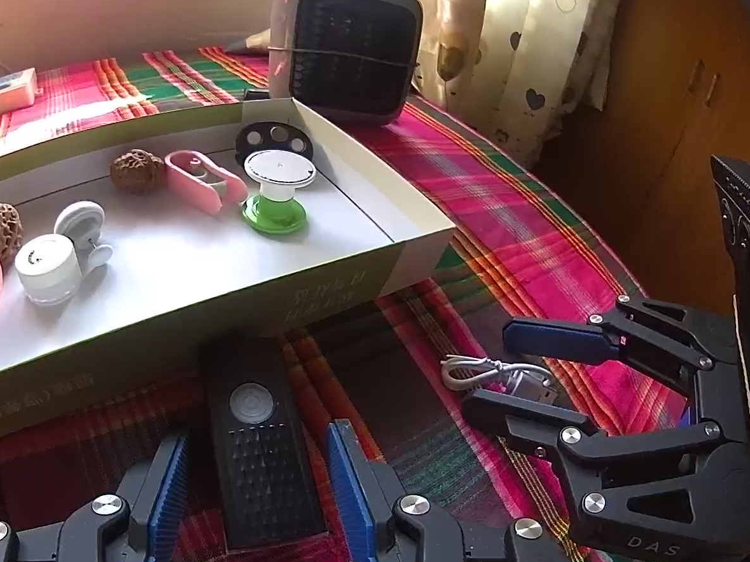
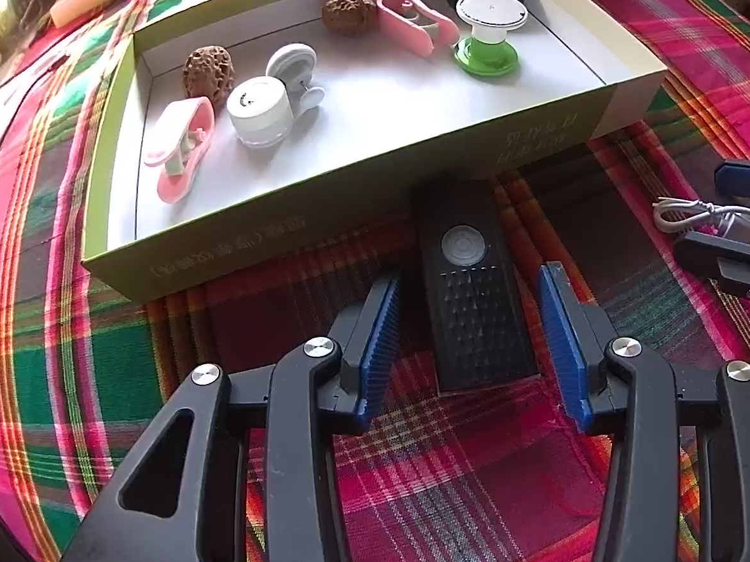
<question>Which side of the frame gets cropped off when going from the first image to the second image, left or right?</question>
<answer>right</answer>
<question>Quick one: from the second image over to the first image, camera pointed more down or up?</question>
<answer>up</answer>
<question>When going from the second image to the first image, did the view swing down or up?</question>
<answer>up</answer>
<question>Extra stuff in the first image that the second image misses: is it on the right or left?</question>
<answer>right</answer>
